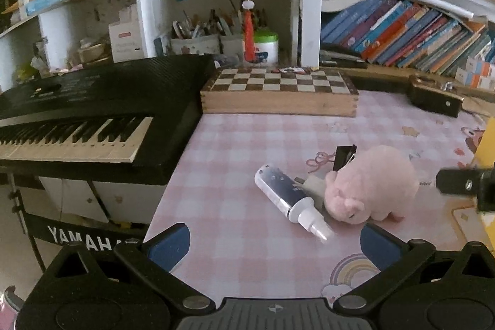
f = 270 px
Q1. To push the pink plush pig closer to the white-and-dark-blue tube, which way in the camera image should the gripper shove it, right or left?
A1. left

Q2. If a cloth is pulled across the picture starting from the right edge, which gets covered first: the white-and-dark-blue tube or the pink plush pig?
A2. the pink plush pig

